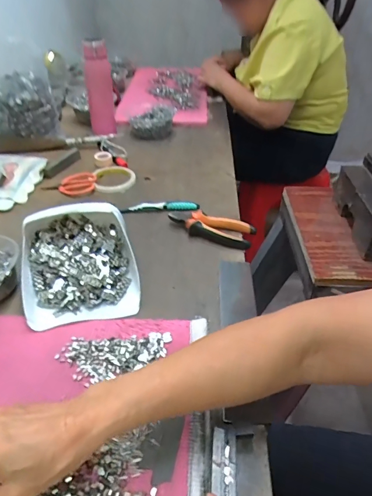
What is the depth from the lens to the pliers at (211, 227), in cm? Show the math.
Edge pixels: (169, 213), (252, 235)
Real size across the view ≈ 14.9 cm
Size in the image = √((252 - 169)² + (235 - 213)²) = 86 px
Focal length ≈ 360 px
Depth = focal length × real size / size in the image = 360 × 14.9 / 86 = 62.4 cm
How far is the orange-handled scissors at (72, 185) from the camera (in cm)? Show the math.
Edge pixels: (41, 189), (96, 176)
Real size across the view ≈ 11.5 cm
Size in the image = √((96 - 41)² + (189 - 176)²) = 57 px
Depth = focal length × real size / size in the image = 360 × 11.5 / 57 = 72.6 cm
